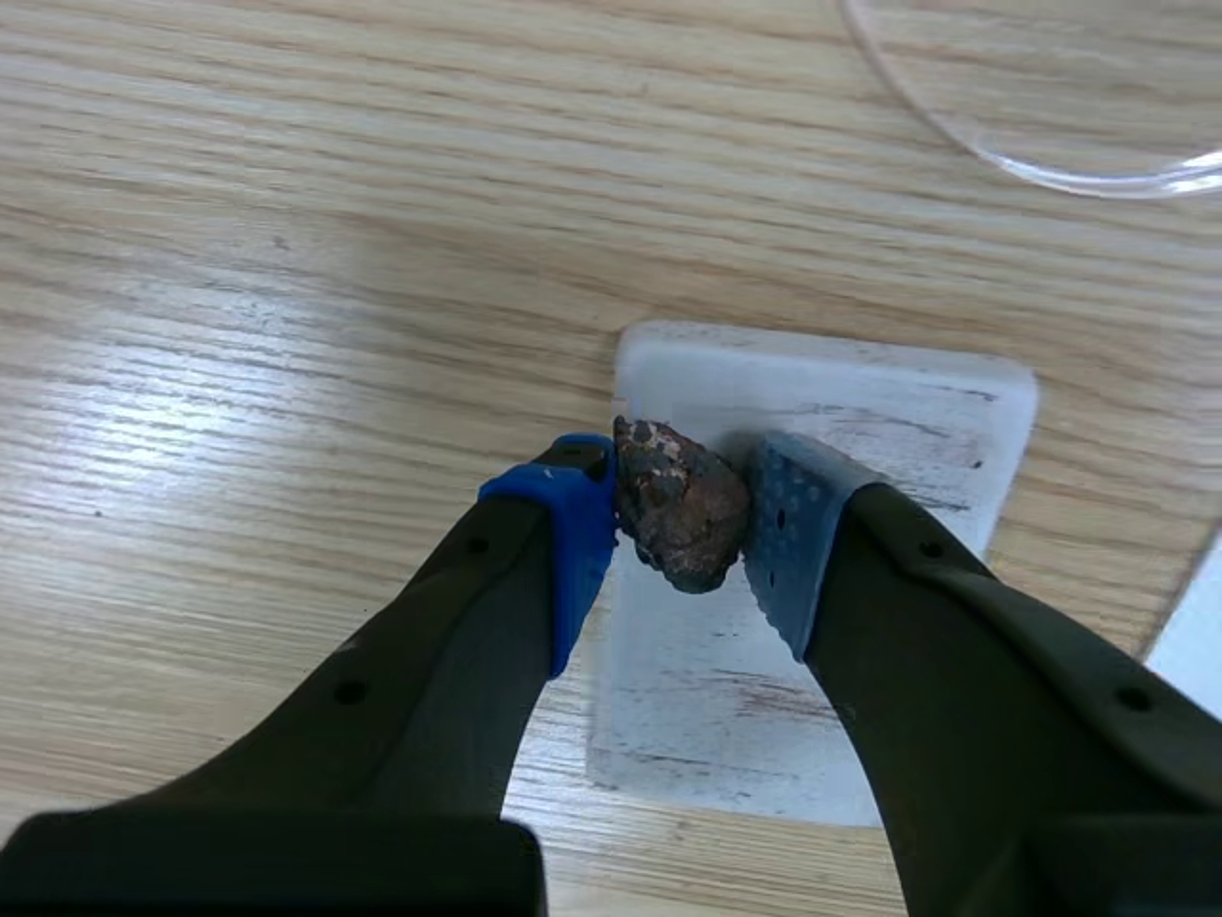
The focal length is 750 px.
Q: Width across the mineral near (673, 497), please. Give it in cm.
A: About 2.5 cm.
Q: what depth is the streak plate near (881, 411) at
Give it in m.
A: About 0.110 m.
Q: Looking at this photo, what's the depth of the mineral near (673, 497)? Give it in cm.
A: About 12.8 cm.
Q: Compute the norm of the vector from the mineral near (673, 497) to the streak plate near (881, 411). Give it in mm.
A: About 37 mm.
